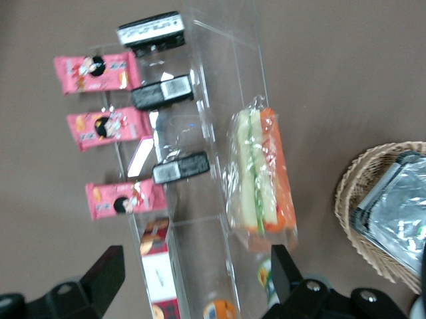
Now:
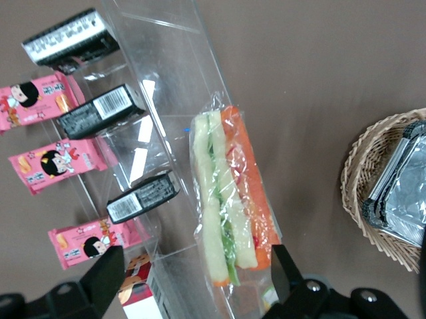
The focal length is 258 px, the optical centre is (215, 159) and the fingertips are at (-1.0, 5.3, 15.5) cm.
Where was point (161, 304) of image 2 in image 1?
[172, 261]
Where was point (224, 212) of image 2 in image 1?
[257, 184]
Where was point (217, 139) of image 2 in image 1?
[256, 131]
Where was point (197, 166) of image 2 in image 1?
[238, 148]
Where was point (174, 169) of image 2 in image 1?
[207, 150]
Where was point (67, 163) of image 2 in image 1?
[116, 129]
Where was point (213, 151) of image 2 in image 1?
[253, 140]
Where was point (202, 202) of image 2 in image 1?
[240, 174]
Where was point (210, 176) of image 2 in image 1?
[248, 157]
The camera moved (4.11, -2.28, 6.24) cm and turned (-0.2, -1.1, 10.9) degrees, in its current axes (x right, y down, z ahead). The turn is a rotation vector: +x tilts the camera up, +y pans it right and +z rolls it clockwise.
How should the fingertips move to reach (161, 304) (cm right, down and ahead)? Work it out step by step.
In image 1: (172, 261)
Lens distortion: small
Without the rotation = (172, 261) rotated by (0.2, 1.1, -10.9) degrees = (197, 266)
Parallax in y = 266 - 304 = -38 px
Pixels from centre = 266 - 159 = 107 px
Depth = (focal length × move down - pixels from centre × move ahead) / parallax = (258 × (-2.28) - 107 × 6.24) / (-38) = (-588.24 - 667.68) / (-38) = -1255.92 / (-38) = 33.1 cm
Right of the camera ≈ -7.1 cm
Down from the camera ≈ 18.7 cm
Offset = (right, down, depth) - fingertips = (-7.1, 18.7, 33.1) - (-1.0, 5.3, 15.5) = (-6.1, 13.4, 17.6) cm
If I closed now, would that point be between the fingertips? no
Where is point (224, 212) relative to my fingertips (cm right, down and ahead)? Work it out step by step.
In image 1: (257, 184)
Lens distortion: small
Without the rotation = (257, 184) rotated by (0.2, 1.1, -10.9) degrees = (266, 174)
Parallax in x = 266 - 224 = 42 px
Pixels from centre = 266 - 215 = 51 px
Depth = (focal length × move right - pixels from centre × move ahead) / parallax = (258 × 4.11 - 51 × 6.24) / 42 = (1060.38 - 318.24) / 42 = 742.14 / 42 = 17.7 cm
Right of the camera = (x - centre x) × depth / focal length = (224 - 215) × 17.7 / 258 = 0.6 cm
Down from the camera = (y - centre y) × depth / focal length = (212 - 159) × 17.7 / 258 = 3.6 cm
Offset = (right, down, depth) - fingertips = (0.6, 3.6, 17.7) - (-1.0, 5.3, 15.5) = (1.6, -1.7, 2.2) cm
If I closed now, would that point be between the fingertips? no
